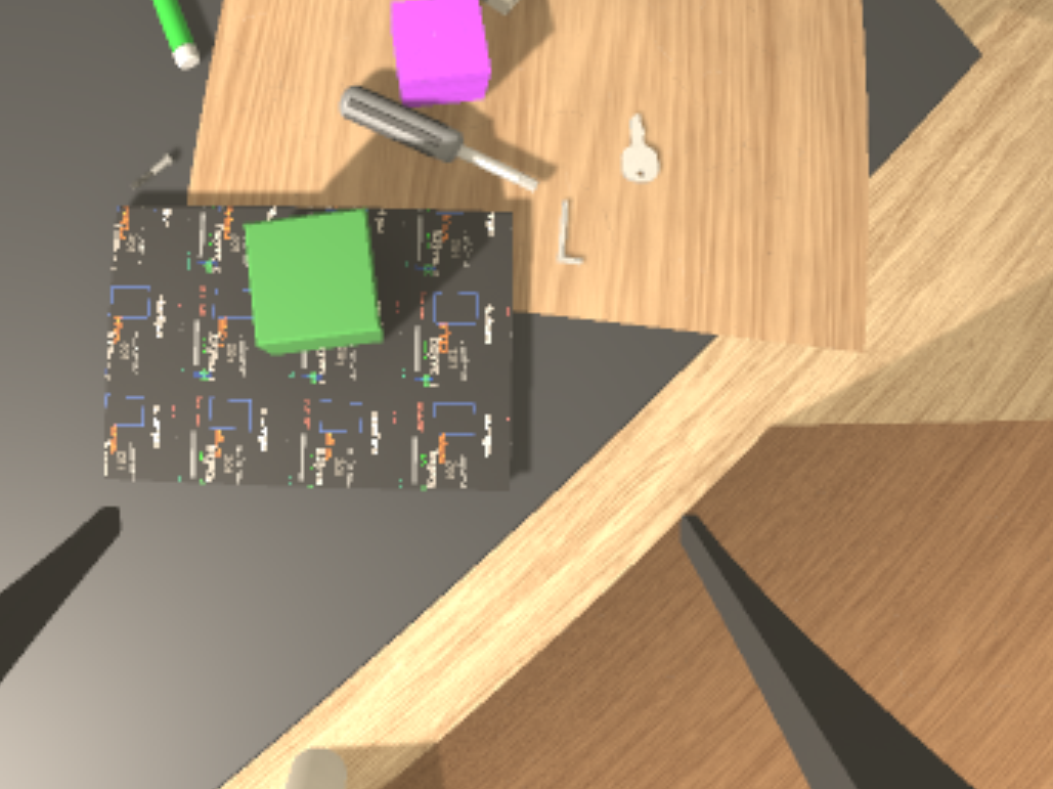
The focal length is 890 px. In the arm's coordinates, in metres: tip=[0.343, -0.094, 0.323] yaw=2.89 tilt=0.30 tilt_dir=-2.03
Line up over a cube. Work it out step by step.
Cube: at (314, 280)
Where the gripper would land: (395, 461)
Gap right in the image: about -0.036 m
Gap up in the image: about 0.081 m
Image right, in the arm's axes = (cos(yaw), sin(yaw)) = (cos(2.89), sin(2.89)) = (-0.969, 0.249)
Image up, in the arm's axes = (-sin(yaw), cos(yaw)) = (-0.249, -0.969)
Move = gap right * image right + gap up * image up = -0.036 * (-0.969, 0.249) + 0.081 * (-0.249, -0.969) = (0.015, -0.087) m
Target = tip + move = (0.343, -0.094) + (0.015, -0.087) = (0.358, -0.181) m
Length of the move = sqrt(0.015^2 + (-0.087)^2) = 0.088 m
Lined up to begin with (within 0.02 m)? 0.088 >= 0.02, so no
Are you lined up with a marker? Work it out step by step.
Marker: at (167, 7)
Where the gripper would land: (395, 461)
Gap right in the image: about -0.130 m
Gap up in the image: about 0.242 m
Image right, in the arm's axes = (cos(yaw), sin(yaw)) = (cos(2.89), sin(2.89)) = (-0.969, 0.249)
Image up, in the arm's axes = (-sin(yaw), cos(yaw)) = (-0.249, -0.969)
Move = gap right * image right + gap up * image up = -0.130 * (-0.969, 0.249) + 0.242 * (-0.249, -0.969) = (0.066, -0.267) m
Target = tip + move = (0.343, -0.094) + (0.066, -0.267) = (0.409, -0.361) m
Length of the move = sqrt(0.066^2 + (-0.267)^2) = 0.275 m
Lined up (within 0.02 m)? 0.275 >= 0.02, so no
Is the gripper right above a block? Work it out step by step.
Block: at (440, 50)
Where the gripper would land: (395, 461)
Gap right in the image: about 0.019 m
Gap up in the image: about 0.203 m
Image right, in the arm's axes = (cos(yaw), sin(yaw)) = (cos(2.89), sin(2.89)) = (-0.969, 0.249)
Image up, in the arm's axes = (-sin(yaw), cos(yaw)) = (-0.249, -0.969)
Move = gap right * image right + gap up * image up = 0.019 * (-0.969, 0.249) + 0.203 * (-0.249, -0.969) = (-0.069, -0.192) m
Target = tip + move = (0.343, -0.094) + (-0.069, -0.192) = (0.274, -0.286) m
Length of the move = sqrt((-0.069)^2 + (-0.192)^2) = 0.204 m
Lined up (within 0.02 m)? 0.204 >= 0.02, so no
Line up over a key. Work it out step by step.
Key: at (637, 155)
Where the gripper would land: (395, 461)
Gap right in the image: about 0.127 m
Gap up in the image: about 0.163 m
Image right, in the arm's axes = (cos(yaw), sin(yaw)) = (cos(2.89), sin(2.89)) = (-0.969, 0.249)
Image up, in the arm's axes = (-sin(yaw), cos(yaw)) = (-0.249, -0.969)
Move = gap right * image right + gap up * image up = 0.127 * (-0.969, 0.249) + 0.163 * (-0.249, -0.969) = (-0.164, -0.126) m
Target = tip + move = (0.343, -0.094) + (-0.164, -0.126) = (0.179, -0.220) m
Length of the move = sqrt((-0.164)^2 + (-0.126)^2) = 0.207 m
Lined up to begin with (within 0.02 m)? 0.207 >= 0.02, so no
